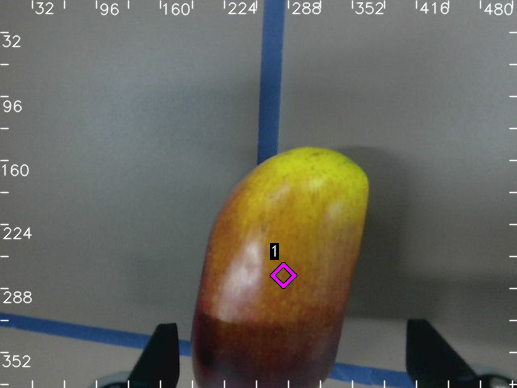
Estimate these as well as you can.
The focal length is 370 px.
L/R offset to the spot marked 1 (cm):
0.4 to the left
